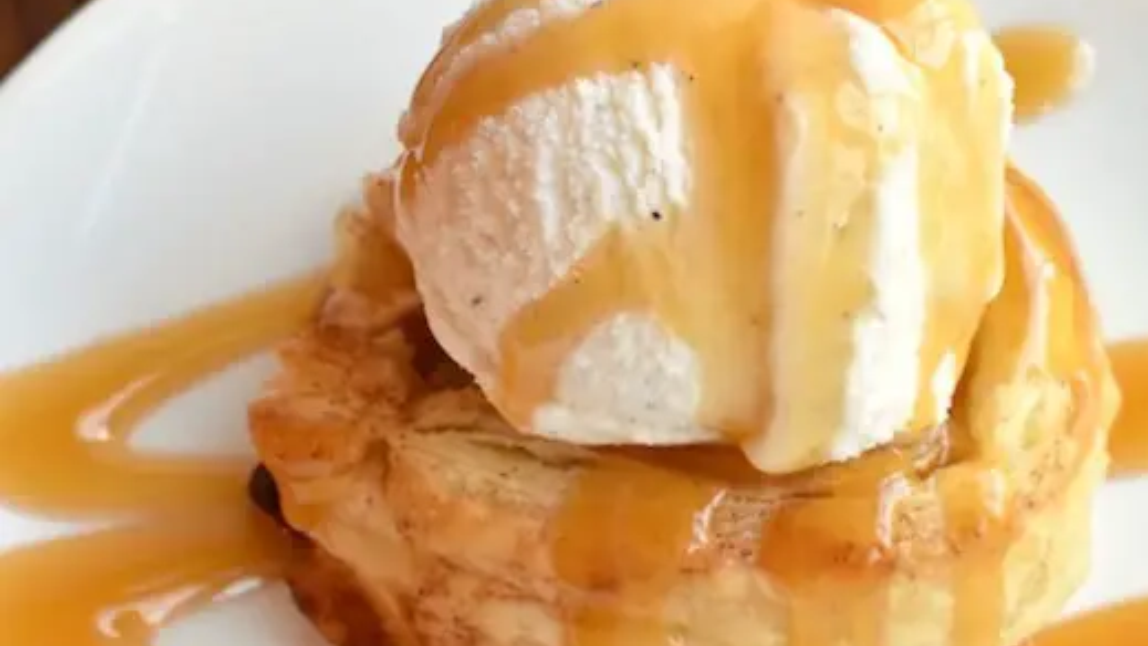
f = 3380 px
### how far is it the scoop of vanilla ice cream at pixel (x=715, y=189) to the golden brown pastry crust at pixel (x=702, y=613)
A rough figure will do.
They're about 4 cm apart.

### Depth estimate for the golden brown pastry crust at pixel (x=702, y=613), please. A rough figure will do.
That's 31 cm.

